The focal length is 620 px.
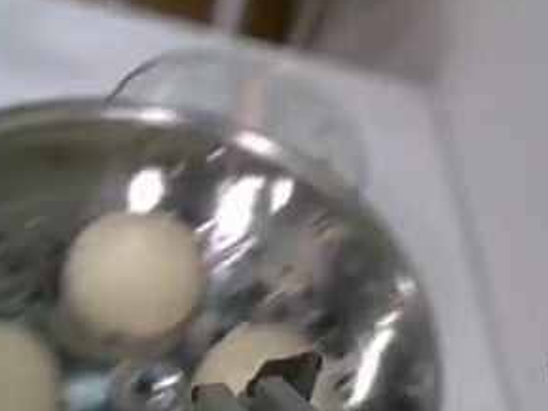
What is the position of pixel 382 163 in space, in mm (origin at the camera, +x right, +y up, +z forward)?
(135, 52, 764)

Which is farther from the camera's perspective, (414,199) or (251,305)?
(414,199)

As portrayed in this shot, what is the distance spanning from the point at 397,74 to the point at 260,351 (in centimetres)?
84.3

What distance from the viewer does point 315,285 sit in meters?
0.427

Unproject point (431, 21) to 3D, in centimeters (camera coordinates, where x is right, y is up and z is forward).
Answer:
(25.0, 29.4, 96.6)

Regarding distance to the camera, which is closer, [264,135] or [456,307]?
[264,135]

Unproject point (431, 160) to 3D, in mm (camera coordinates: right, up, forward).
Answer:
(207, 60, 797)

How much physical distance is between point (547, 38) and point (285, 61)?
35.3cm

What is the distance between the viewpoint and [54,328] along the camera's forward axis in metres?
0.374

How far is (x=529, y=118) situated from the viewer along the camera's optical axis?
640mm

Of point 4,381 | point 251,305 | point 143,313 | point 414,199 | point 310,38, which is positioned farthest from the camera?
point 310,38

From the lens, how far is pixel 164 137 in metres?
0.418

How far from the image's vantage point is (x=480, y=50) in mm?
784

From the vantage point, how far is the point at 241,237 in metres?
0.443

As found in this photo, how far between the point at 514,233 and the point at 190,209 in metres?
0.365

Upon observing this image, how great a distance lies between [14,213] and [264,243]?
0.498 ft

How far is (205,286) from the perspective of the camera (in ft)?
1.348

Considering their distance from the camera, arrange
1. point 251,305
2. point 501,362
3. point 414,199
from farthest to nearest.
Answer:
point 414,199 > point 501,362 > point 251,305

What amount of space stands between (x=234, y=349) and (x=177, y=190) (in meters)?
0.145

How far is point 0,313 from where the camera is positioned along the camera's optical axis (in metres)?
0.374

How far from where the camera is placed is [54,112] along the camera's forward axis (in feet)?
1.259

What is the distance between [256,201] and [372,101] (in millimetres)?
454

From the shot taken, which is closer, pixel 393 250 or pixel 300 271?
pixel 393 250
